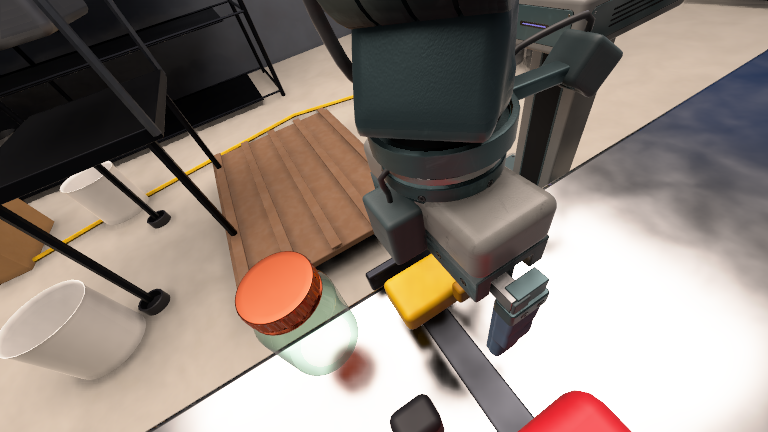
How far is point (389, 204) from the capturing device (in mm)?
152

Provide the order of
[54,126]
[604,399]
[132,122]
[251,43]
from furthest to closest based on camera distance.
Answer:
[251,43] > [54,126] > [132,122] > [604,399]

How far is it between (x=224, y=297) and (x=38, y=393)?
0.825 metres

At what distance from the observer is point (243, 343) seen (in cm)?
121.5

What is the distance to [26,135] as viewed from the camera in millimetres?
1176

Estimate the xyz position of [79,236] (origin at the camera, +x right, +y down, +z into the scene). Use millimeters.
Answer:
(-2083, 140, 1974)

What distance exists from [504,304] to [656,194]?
0.302m

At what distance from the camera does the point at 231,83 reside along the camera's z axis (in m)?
3.385

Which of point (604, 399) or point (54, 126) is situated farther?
point (54, 126)

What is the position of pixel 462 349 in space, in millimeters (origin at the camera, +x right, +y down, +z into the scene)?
(68, 115, 248)

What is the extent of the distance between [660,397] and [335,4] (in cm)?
30.8

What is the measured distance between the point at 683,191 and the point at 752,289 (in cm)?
11.6

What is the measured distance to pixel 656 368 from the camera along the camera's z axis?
0.215 meters

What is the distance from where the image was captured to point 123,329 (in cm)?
125.2

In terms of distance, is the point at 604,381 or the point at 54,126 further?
the point at 54,126

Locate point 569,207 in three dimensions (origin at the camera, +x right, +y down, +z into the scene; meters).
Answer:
(0.210, -0.010, 0.326)

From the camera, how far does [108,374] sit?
124.2 cm

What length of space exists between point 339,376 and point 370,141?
21.7 cm

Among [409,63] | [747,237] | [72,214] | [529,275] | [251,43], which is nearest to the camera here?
[409,63]

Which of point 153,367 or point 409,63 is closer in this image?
point 409,63

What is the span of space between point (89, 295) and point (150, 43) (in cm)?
209.2

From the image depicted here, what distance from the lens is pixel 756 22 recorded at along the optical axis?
2.123 meters

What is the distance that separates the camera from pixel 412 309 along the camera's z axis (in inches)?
9.34
